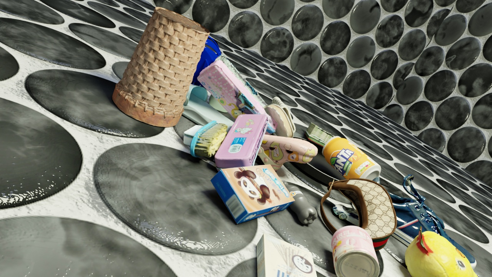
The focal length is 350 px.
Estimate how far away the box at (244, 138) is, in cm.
74.8
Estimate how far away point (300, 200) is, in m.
0.664
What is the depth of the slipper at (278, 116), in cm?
99.9
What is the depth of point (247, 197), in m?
0.599
